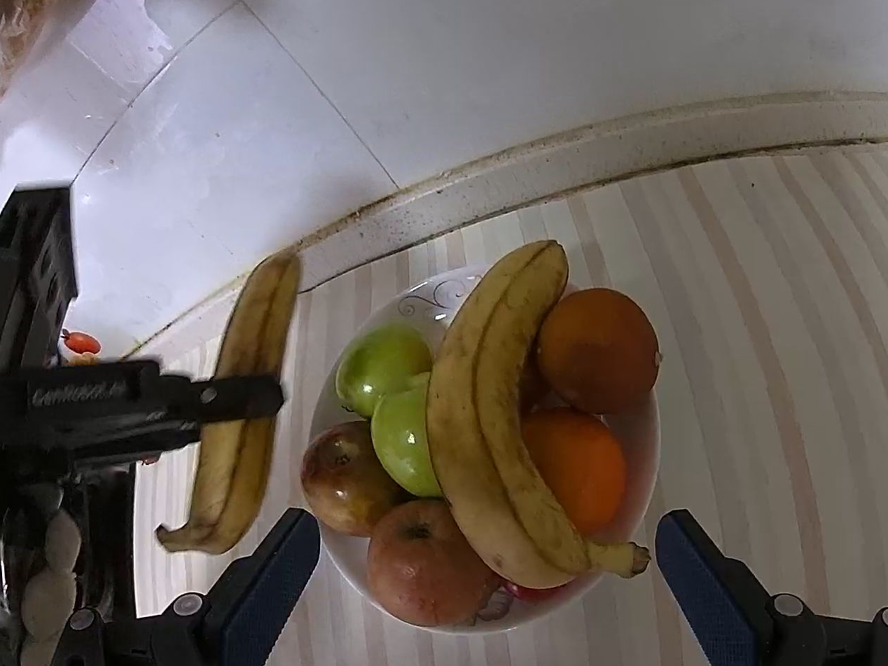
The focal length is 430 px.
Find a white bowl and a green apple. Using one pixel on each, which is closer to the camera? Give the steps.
White bowl: at (428, 307), depth ≈ 27.5 cm
Green apple: at (385, 357), depth ≈ 23.7 cm
Compare the depths: 23.7 < 27.5
Answer: green apple
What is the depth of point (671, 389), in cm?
22.6
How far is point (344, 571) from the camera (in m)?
0.225
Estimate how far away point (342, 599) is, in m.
0.256
